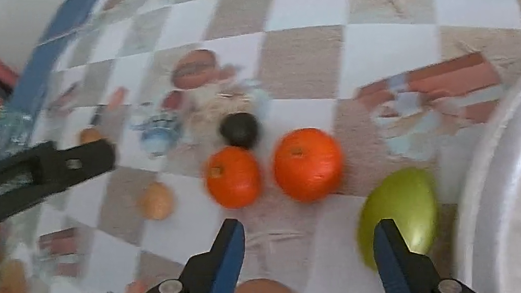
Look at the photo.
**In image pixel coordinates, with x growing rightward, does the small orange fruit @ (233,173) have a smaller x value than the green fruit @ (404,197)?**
yes

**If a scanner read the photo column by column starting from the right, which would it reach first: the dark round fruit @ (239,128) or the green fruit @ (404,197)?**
the green fruit

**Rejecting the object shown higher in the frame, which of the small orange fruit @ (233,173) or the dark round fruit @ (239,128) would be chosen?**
the small orange fruit

